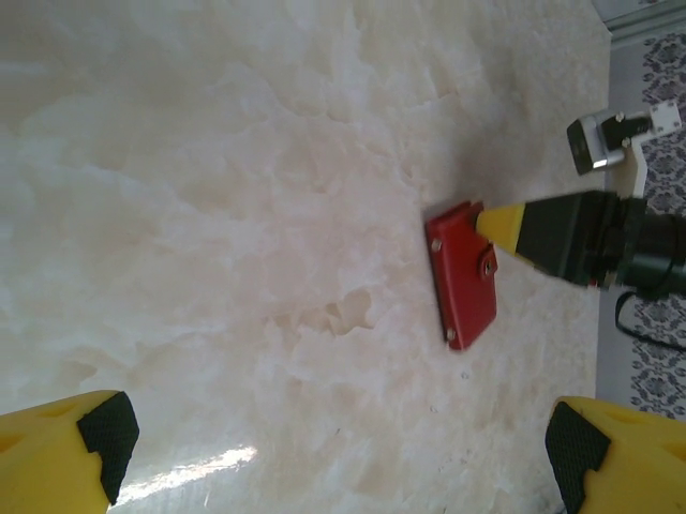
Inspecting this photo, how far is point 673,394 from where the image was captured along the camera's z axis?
2.141 feet

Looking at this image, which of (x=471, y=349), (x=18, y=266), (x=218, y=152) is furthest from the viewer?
(x=471, y=349)

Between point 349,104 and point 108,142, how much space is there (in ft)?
0.470

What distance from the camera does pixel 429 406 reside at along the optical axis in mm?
327

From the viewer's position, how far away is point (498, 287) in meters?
0.408

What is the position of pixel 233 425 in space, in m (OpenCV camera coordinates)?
(-0.050, 0.080, 0.204)

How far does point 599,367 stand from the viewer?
722 millimetres

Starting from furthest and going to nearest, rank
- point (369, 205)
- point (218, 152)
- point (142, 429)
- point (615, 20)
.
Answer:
point (615, 20) > point (369, 205) > point (218, 152) > point (142, 429)

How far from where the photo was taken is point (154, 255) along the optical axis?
0.175m

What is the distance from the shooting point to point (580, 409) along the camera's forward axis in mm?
82

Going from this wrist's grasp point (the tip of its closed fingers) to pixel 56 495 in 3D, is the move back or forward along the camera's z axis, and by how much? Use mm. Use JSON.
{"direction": "back", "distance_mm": 23}

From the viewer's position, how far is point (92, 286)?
0.521 feet

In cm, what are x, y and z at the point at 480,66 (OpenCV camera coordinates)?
(12.8, -17.1, 37.0)

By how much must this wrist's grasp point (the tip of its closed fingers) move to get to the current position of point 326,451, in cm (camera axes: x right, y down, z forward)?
(-0.6, 7.9, 15.5)

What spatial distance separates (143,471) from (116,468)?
101 millimetres

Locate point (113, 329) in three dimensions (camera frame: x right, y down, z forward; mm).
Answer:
(-88, 27, 164)

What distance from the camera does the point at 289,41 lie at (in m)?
0.222

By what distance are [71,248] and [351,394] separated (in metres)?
0.176

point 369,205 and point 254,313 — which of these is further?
point 369,205

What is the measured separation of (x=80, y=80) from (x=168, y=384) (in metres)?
0.125

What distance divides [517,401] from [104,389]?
0.414 metres

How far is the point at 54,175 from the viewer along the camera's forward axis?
0.489ft

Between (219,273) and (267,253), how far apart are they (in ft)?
0.094

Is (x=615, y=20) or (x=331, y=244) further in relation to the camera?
(x=615, y=20)

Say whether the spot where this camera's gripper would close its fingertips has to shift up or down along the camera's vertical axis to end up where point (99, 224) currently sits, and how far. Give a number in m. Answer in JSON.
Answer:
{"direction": "up", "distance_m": 0.048}

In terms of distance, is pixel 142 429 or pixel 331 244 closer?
pixel 142 429

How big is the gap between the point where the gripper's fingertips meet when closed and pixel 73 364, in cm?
11.6
